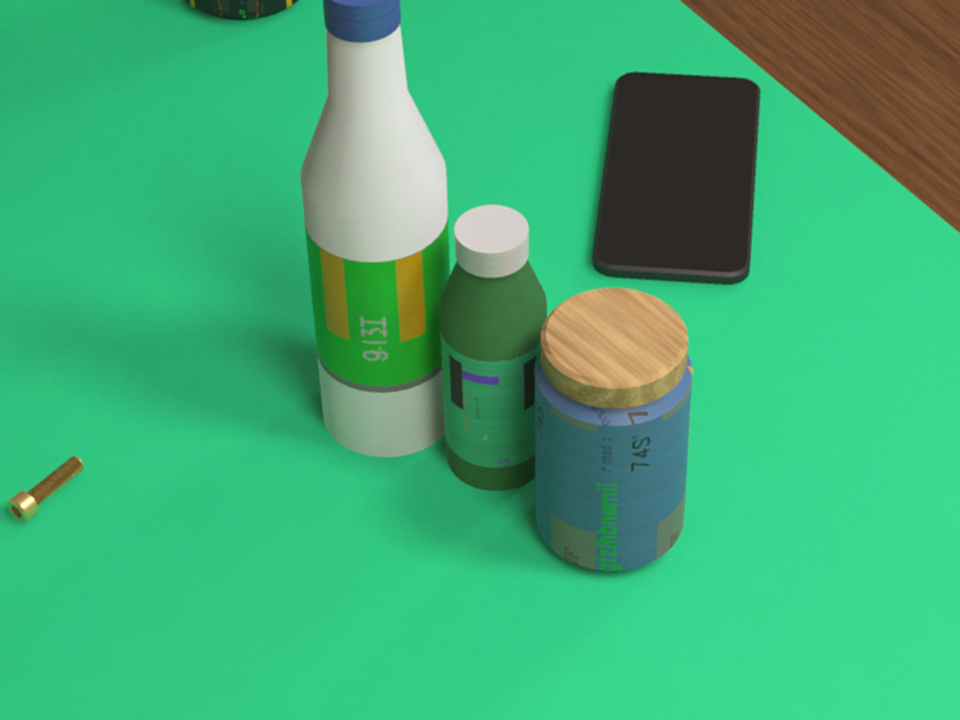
<question>Estimate the distance from the camera to the spot at (714, 108). Use millimeters. No need to be exact. Just the number.</question>
<answer>1203</answer>
<question>How far into the scene is the jar @ (612, 428), counting from the camera in millimeters? No need to be exact. Just the number.</question>
<answer>923</answer>
<question>The phone @ (679, 179) and the bottle @ (375, 240): which of them is farther from the lens?</question>
<answer>phone</answer>
<question>Find the distance between the bolt @ (43, 490) and the camera. Use millimeters. No need to be exact. Just the number.</question>
<answer>1019</answer>
<question>Length of the straight line joining the jar @ (612, 428) and the bottle @ (375, 240) in millimeters? No need to be exact. Just the number.</question>
<answer>125</answer>
<question>Estimate how far the phone @ (679, 179) lies from the bolt @ (43, 490) in the physical scene. Use millimeters. No need to be exact. Just the number.</question>
<answer>354</answer>
